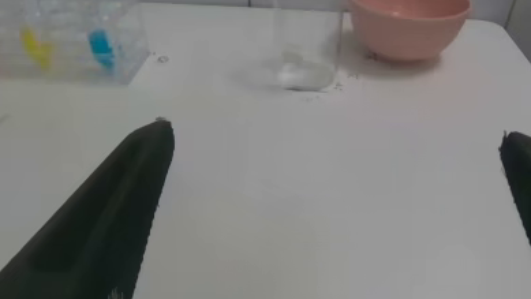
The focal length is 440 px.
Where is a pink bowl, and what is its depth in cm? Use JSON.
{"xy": [419, 0], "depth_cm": 59.1}
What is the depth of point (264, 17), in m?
0.66
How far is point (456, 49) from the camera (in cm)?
59.6
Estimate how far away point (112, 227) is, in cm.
8.4
